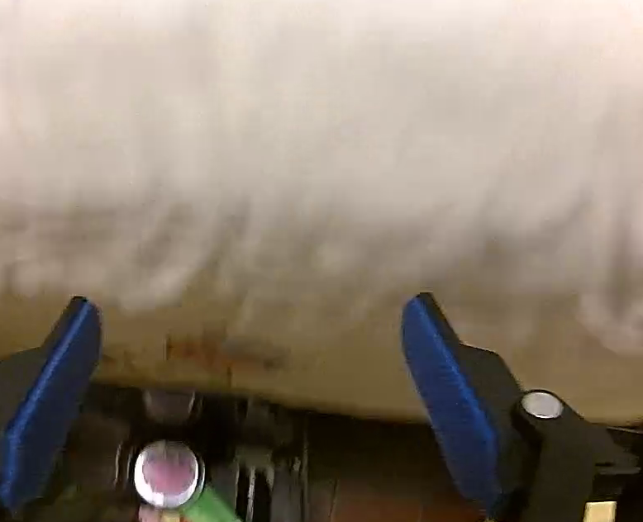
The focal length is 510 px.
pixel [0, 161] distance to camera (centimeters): 11.9
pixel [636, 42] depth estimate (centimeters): 9.8
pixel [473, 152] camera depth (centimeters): 10.8
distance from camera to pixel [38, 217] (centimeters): 12.7
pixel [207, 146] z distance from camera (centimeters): 11.2
